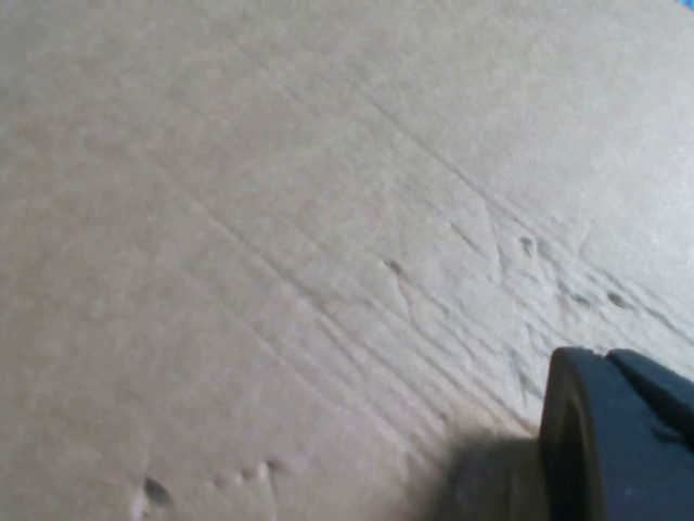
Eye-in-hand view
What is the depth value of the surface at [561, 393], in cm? It's about 10.5 cm away.
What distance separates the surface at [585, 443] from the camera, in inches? The surface at [585, 443] sits about 3.4 in away.
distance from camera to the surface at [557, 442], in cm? 10.4 cm, roughly.
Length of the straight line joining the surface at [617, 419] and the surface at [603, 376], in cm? approx 1.4 cm
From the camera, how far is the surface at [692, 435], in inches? That's 3.4 in.
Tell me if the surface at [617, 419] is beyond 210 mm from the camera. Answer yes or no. no
